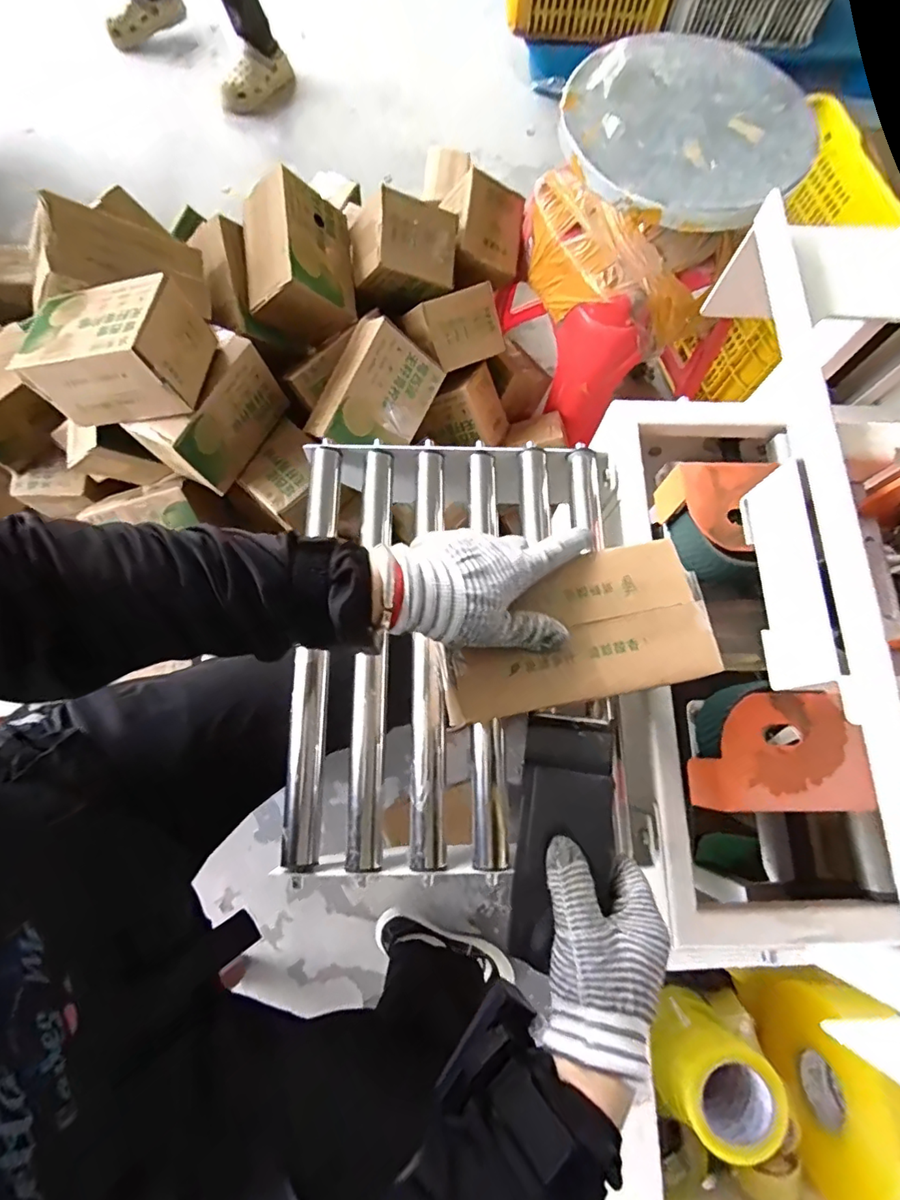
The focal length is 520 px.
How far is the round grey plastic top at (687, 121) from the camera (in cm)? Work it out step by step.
Opposite edges: (558, 129), (818, 129)
Physical span ≈ 31.0 cm
Span in pixels = 818 - 558 = 260 px
Distance = focal length · physical span / span in pixels = 520 · 31.0 / 260 = 62.0 cm
